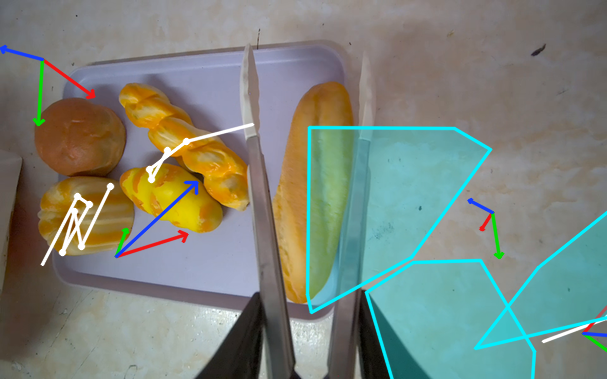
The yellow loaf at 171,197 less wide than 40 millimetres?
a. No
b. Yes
a
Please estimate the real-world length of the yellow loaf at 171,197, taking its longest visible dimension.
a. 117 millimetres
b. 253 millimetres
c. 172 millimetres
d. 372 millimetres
a
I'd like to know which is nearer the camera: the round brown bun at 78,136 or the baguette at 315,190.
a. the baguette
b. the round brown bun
a
